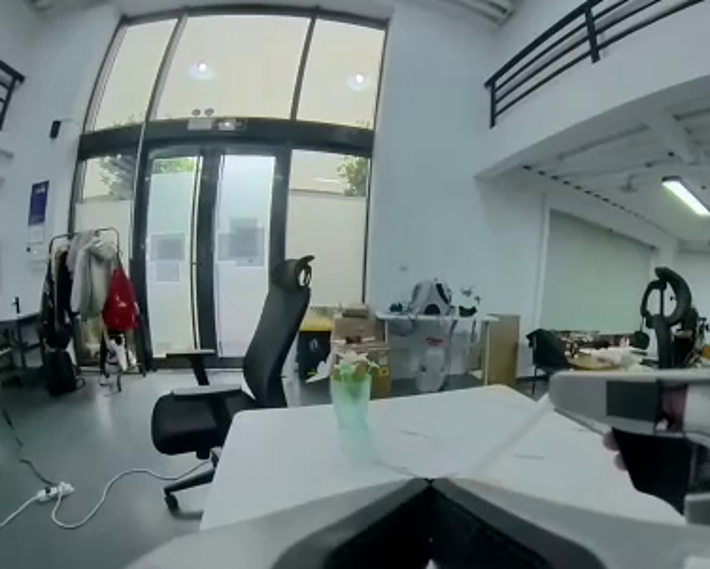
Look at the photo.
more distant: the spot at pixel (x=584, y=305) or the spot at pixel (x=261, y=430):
spot at pixel (x=584, y=305)
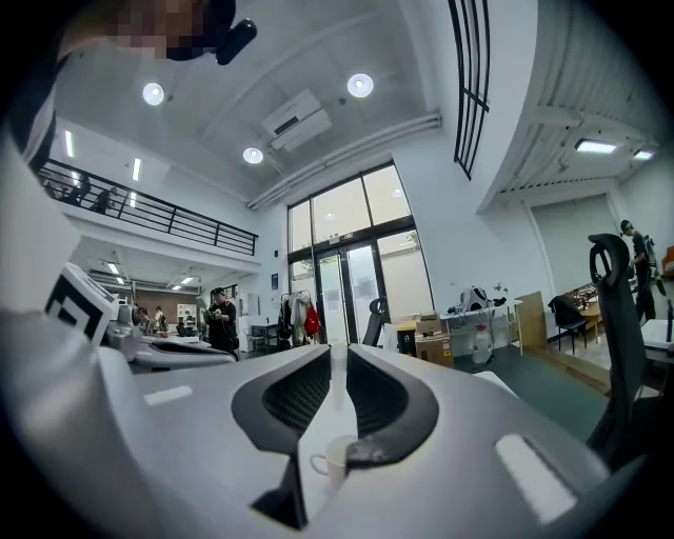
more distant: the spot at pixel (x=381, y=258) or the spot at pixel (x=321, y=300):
spot at pixel (x=321, y=300)
